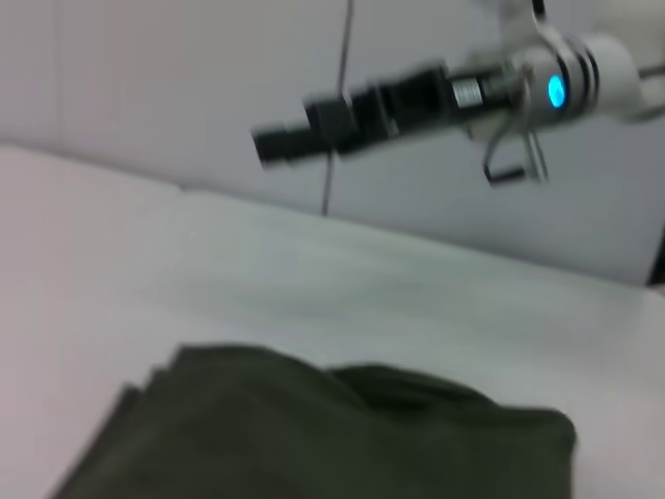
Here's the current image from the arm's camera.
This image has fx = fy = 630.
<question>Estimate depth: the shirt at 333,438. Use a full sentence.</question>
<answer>The camera sees the shirt at 333,438 at a depth of 381 mm.</answer>
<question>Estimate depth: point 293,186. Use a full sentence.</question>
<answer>The camera sees point 293,186 at a depth of 794 mm.</answer>
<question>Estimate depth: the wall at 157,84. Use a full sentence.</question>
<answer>The camera sees the wall at 157,84 at a depth of 795 mm.</answer>
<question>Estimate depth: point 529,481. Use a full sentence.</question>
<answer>The camera sees point 529,481 at a depth of 365 mm.</answer>
